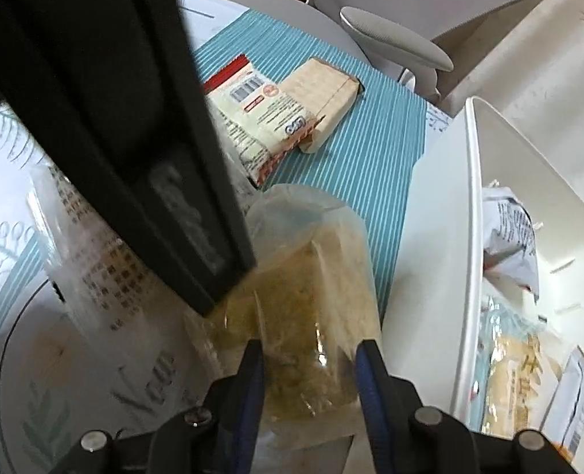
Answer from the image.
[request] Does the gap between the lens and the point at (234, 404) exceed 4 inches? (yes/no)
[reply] no
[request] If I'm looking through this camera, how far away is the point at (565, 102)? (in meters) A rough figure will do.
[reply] 0.31 meters
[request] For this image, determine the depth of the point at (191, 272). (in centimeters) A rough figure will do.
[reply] 7 centimeters
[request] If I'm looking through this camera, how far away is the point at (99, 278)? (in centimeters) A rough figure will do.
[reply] 13 centimeters
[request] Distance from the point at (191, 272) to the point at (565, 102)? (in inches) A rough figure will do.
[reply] 18 inches
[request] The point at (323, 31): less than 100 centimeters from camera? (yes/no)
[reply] yes
